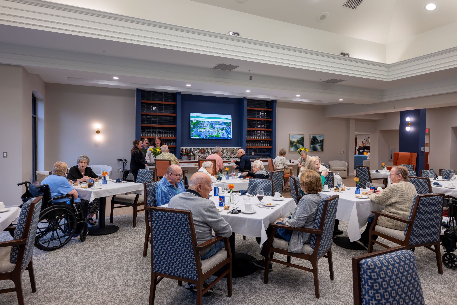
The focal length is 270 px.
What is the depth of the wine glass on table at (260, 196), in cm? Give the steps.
Opposite edges: (259, 189), (259, 202)
Actual span ~ 17.4 cm
Span in pixels = 202 - 189 = 13 px
Distance from the camera = focal length * actual span / span in pixels = 270 * 17.4 / 13 = 361.4 cm
